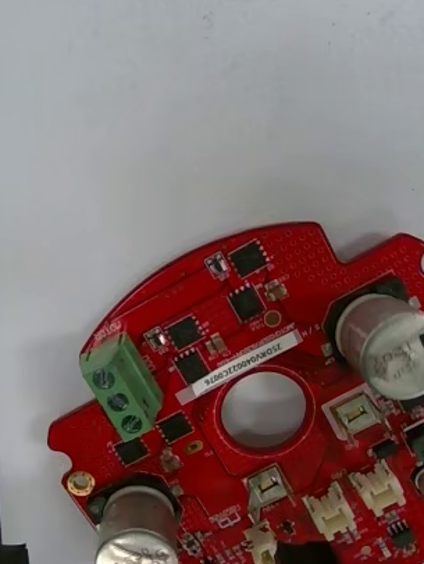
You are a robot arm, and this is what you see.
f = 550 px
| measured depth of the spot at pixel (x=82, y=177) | 9.9 centimeters |
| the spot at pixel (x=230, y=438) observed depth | 11.5 centimeters |
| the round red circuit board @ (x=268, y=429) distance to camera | 11.9 centimeters |
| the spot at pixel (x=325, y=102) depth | 10.2 centimeters |
